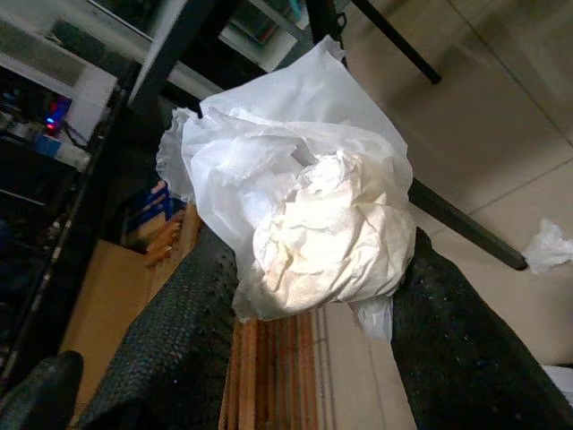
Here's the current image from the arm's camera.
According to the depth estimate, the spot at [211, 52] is 32.1 centimeters from the camera.
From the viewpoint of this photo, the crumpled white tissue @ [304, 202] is 7.4 centimeters away.
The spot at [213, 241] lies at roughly 7.9 centimeters from the camera.
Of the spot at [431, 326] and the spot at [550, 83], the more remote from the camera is the spot at [550, 83].
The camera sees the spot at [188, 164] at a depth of 8.0 centimeters.
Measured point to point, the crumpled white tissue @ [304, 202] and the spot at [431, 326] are 3.4 centimeters apart.
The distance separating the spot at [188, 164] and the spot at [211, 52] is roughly 27.7 centimeters.
